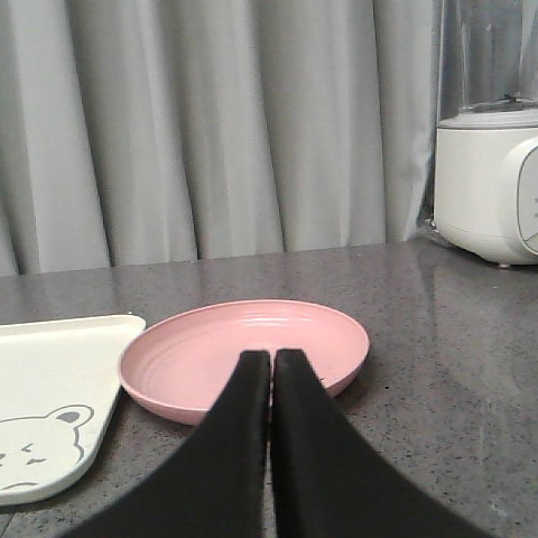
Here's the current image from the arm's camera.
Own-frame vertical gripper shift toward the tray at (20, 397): down
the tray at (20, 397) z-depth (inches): 17
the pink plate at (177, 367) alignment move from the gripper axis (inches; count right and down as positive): [-3, 7]
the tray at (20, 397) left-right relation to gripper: left
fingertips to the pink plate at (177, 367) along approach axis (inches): 12
